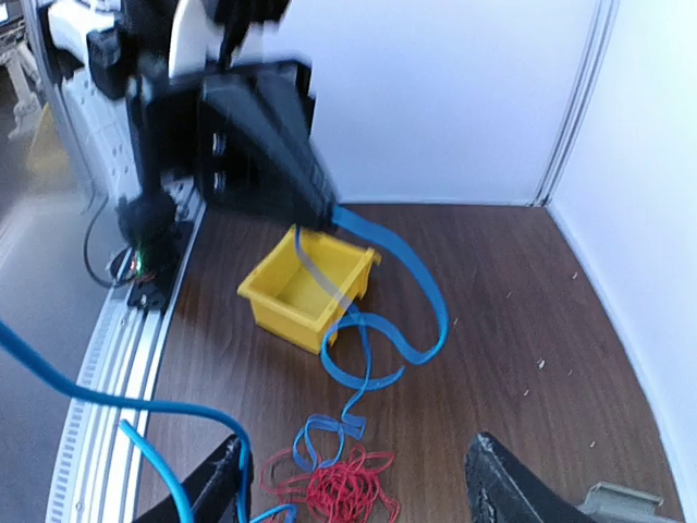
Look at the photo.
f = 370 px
Compute the norm of the vector from point (111,361) to point (320,113). In mm, please. Format: JSON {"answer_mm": 524}
What depth does the camera see point (320,113) at? In mm, please. Format: JSON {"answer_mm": 620}
Who's farther from the camera here, point (111,361) or point (454,259)? Format: JSON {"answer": "point (454,259)"}
Work out how far point (477,362) is from the camera's viewpoint. In mm, please. Format: JSON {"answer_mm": 464}
How far is point (296,244) from where the picture was taken? In mm, please. Format: JSON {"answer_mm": 521}
Identify whichever of point (174,472) and point (71,366) lies farther from the camera. Format: JSON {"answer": "point (71,366)"}
Give an estimate of the distance between point (174,472) and point (477,362). In mm, please. Format: JSON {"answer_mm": 404}
